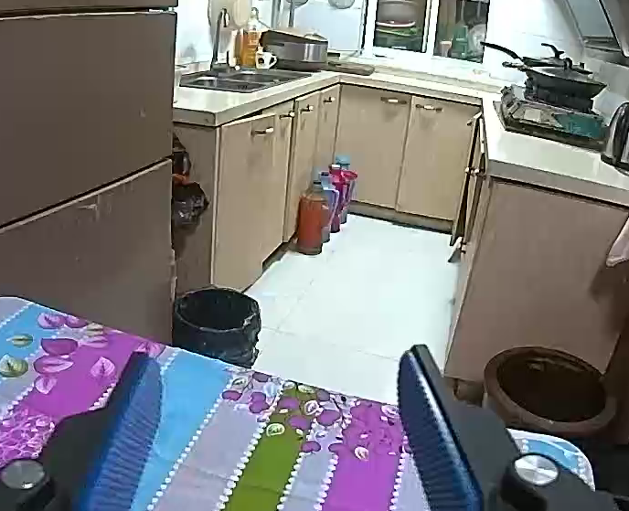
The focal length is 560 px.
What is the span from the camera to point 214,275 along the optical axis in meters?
1.875

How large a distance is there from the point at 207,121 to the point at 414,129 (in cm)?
153.5

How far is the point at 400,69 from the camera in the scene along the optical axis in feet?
10.240

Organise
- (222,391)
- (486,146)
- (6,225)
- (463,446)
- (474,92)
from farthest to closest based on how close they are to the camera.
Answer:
(474,92), (486,146), (6,225), (222,391), (463,446)

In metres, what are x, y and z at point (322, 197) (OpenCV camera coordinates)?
(0.038, -0.273, 2.659)

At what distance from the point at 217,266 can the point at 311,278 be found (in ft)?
2.232

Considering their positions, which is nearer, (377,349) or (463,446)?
(463,446)

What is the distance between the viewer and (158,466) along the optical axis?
47.9 cm

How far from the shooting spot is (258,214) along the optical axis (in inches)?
85.15

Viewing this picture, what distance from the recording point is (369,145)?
2997 millimetres

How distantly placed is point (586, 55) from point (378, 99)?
112.6 centimetres

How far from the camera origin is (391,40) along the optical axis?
328.1cm

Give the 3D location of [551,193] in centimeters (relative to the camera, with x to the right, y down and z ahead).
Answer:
(64.1, -16.1, 141.3)

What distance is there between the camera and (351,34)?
126.34 inches

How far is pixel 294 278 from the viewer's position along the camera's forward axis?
2.454 meters

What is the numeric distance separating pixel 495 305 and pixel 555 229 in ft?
0.971

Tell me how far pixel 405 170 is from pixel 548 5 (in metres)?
1.287

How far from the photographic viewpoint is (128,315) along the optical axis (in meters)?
1.250

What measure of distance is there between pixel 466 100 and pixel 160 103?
79.97 inches

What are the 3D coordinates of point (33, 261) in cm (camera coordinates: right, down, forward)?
(-50.0, 1.5, 91.4)

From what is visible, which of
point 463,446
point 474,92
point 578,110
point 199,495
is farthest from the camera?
point 474,92

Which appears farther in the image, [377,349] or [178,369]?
[377,349]

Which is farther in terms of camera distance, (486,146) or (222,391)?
(486,146)
